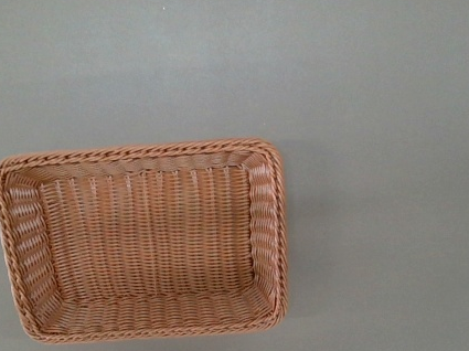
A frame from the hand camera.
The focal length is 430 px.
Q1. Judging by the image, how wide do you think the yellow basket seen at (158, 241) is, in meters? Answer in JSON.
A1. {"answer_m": 0.240}

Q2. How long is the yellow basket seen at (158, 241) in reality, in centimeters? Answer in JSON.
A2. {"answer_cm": 34.0}

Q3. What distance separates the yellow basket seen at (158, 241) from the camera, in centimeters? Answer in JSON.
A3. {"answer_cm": 57.9}

